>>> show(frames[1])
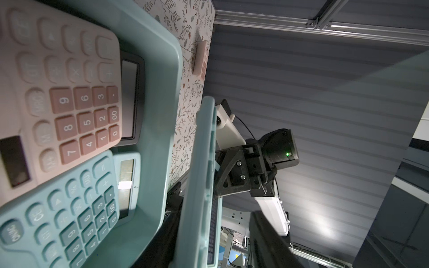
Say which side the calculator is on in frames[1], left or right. left
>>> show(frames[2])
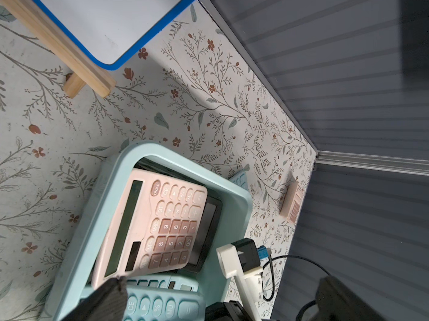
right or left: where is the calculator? left
